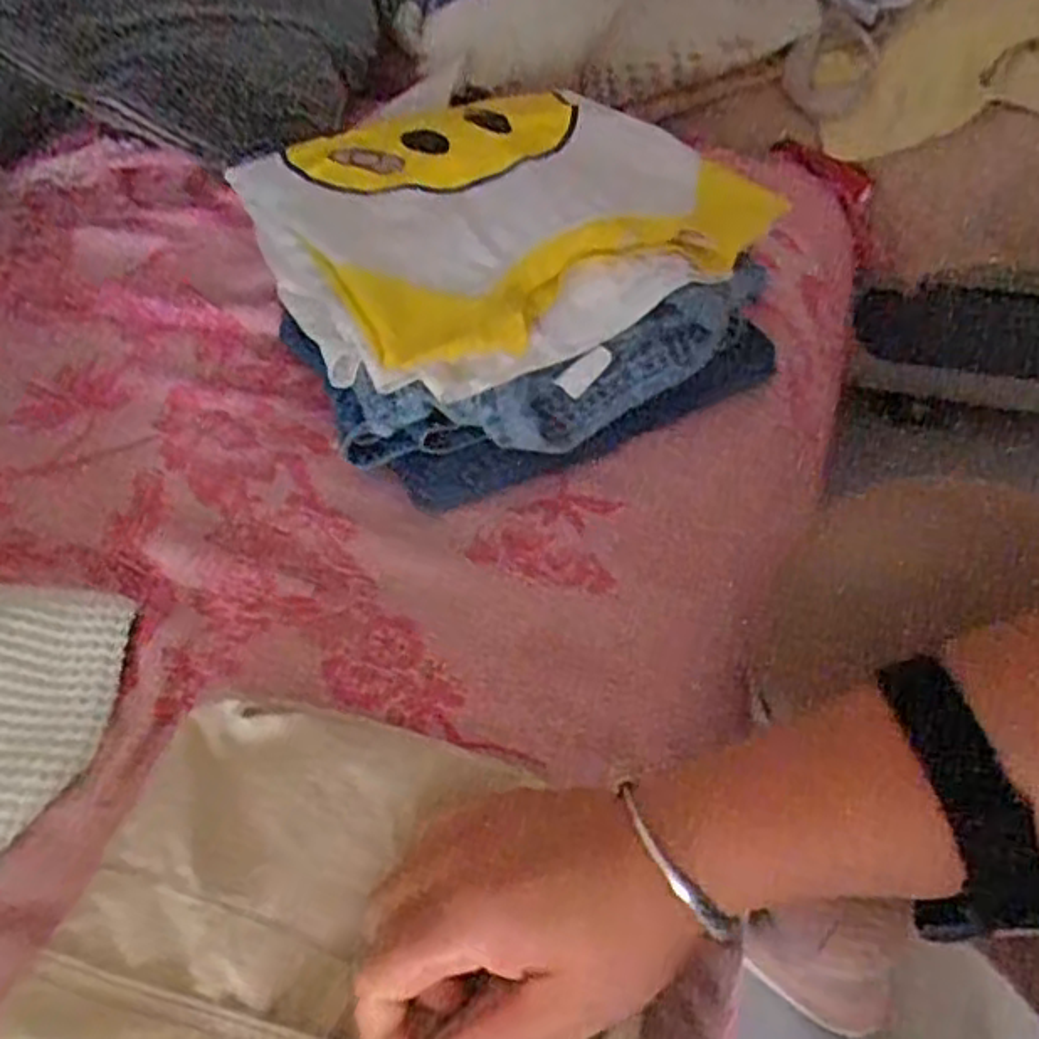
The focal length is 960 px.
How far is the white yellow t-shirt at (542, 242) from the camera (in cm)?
57.3
